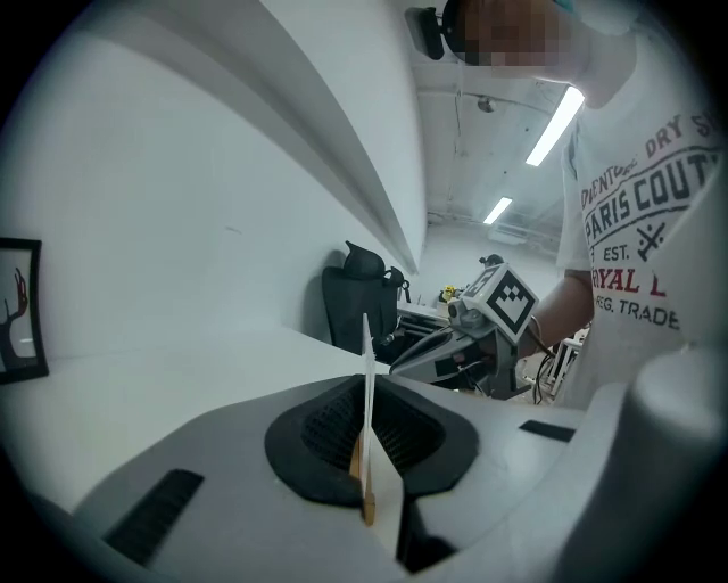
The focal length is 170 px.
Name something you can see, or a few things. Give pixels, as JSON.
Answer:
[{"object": "card", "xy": [367, 375]}]

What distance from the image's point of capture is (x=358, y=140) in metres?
0.49

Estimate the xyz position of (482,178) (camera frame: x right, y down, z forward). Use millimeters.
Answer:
(1958, -1884, 2204)

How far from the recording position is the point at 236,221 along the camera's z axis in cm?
34.9

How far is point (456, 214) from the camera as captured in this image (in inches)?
137.42

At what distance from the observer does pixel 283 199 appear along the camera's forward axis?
1.527ft

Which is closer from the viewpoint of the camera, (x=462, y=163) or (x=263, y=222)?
(x=263, y=222)

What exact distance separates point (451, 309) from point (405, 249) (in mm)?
1953

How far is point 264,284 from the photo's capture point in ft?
1.56

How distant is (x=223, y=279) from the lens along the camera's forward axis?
0.35 metres

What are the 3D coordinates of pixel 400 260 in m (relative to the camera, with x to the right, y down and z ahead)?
(0.524, -0.456, 2.417)

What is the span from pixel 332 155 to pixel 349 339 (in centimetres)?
81.1

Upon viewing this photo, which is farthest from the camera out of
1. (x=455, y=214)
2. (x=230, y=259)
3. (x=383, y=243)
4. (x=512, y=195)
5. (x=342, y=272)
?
(x=455, y=214)

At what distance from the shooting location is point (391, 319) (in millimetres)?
1460

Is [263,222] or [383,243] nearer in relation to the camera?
[263,222]

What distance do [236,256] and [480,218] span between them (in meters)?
4.55

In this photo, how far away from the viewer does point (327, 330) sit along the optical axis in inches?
34.66

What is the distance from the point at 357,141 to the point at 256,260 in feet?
1.72
